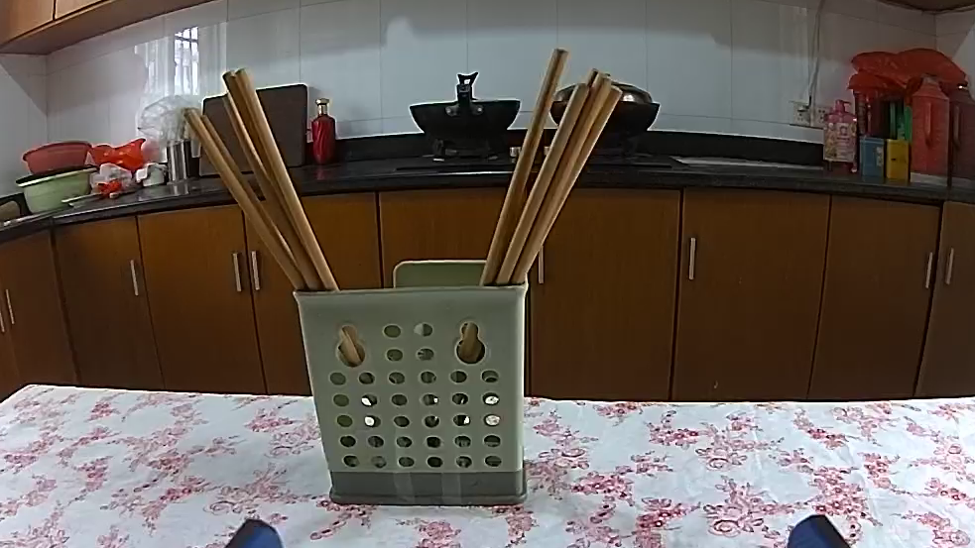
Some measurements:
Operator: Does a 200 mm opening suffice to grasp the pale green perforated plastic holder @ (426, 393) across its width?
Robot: yes
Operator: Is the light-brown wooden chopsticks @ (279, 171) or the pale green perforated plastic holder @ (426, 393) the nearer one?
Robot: the light-brown wooden chopsticks
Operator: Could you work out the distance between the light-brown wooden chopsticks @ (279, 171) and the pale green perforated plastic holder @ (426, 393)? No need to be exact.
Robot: 146 mm
